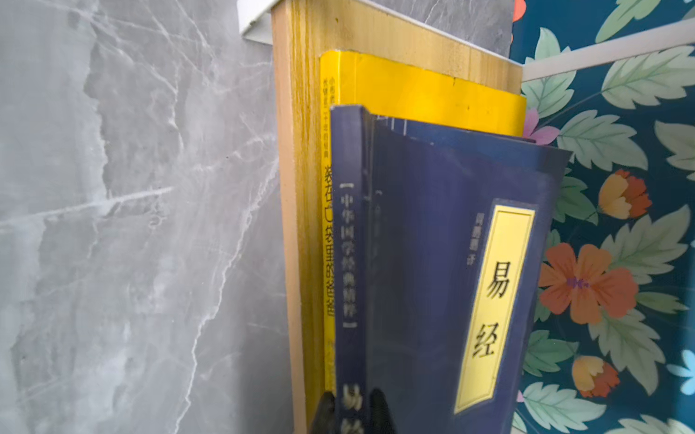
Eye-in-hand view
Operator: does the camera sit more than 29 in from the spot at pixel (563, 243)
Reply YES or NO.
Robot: NO
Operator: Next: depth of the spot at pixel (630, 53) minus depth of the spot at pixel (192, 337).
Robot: About 2.0 in further away.
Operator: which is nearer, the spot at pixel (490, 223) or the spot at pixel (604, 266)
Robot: The spot at pixel (490, 223) sits closer.
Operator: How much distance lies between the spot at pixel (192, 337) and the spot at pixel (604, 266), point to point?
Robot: 13.1 in or so.
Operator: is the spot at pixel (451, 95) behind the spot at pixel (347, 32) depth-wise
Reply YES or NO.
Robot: YES
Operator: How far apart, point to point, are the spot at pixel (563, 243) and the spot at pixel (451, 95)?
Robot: Best guess: 9.2 in.
